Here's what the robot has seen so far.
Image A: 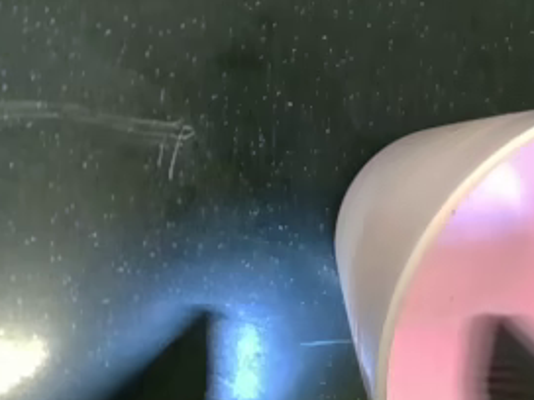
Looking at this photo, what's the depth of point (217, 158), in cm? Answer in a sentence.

The distance from the camera to point (217, 158) is 16.2 cm.

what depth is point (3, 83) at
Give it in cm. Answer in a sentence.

Measured from the camera, point (3, 83) is 15.2 cm away.

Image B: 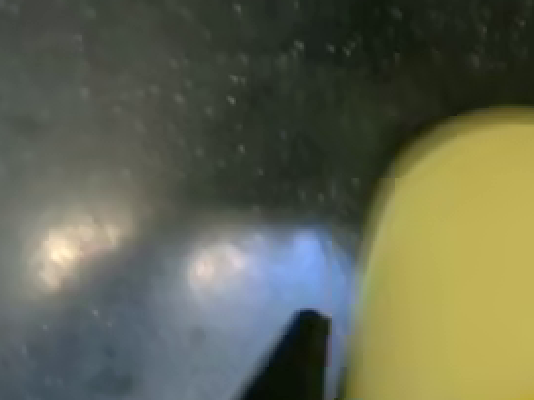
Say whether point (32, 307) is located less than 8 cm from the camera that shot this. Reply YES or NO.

NO.

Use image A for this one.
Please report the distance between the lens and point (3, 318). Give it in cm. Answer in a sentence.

From the look of it, point (3, 318) is 16.1 cm from the camera.

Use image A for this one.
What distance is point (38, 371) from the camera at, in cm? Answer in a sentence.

Point (38, 371) has a depth from the camera of 16.4 cm.

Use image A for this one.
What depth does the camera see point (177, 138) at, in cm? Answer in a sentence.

Point (177, 138) appears at a camera distance of 15.9 cm.

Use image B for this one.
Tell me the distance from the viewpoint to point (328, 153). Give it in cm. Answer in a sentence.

In camera coordinates, point (328, 153) has a depth of 14.0 cm.

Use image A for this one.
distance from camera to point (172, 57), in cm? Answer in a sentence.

The camera's distance to point (172, 57) comes out to 15.6 cm.

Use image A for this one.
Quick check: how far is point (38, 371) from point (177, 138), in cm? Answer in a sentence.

From point (38, 371) to point (177, 138) it is 6.7 cm.

